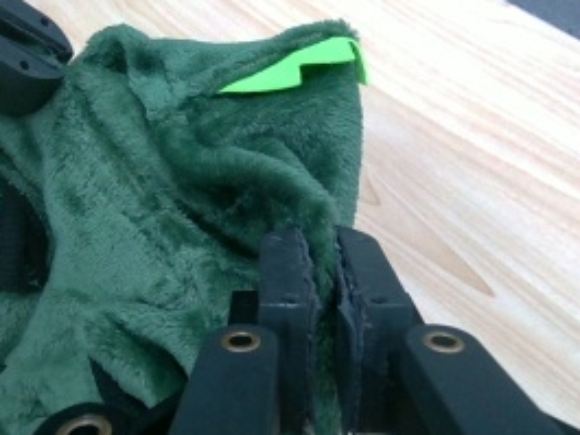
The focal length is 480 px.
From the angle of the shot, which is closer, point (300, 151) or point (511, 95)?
point (300, 151)

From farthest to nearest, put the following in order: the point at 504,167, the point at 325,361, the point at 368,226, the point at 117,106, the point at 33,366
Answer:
1. the point at 504,167
2. the point at 368,226
3. the point at 117,106
4. the point at 33,366
5. the point at 325,361

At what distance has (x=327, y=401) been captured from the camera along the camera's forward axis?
3.58 inches

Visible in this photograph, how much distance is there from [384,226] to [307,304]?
17.7cm

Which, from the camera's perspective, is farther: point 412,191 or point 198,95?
point 412,191

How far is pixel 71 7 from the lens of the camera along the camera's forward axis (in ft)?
1.122

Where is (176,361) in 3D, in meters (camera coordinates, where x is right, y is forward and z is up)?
(-0.025, 0.100, -0.031)

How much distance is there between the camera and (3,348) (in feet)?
0.455

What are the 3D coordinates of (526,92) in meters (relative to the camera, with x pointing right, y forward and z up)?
(0.144, 0.297, 0.076)

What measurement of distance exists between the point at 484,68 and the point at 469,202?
0.104 meters

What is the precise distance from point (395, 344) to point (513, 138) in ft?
0.783

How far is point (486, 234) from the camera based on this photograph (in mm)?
246

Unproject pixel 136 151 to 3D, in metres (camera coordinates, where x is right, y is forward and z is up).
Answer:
(-0.041, 0.126, 0.017)

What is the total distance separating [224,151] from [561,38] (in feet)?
1.003

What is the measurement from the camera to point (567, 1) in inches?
55.40

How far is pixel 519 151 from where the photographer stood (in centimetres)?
27.4

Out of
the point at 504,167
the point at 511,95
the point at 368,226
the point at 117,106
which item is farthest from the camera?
the point at 511,95

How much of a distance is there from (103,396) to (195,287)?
2.9 centimetres

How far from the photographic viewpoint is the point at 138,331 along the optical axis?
3.99 inches

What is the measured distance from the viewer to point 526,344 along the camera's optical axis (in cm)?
21.7

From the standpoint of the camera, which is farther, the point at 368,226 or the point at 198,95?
the point at 368,226

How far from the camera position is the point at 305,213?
0.330ft

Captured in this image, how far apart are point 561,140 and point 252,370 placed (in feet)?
0.903
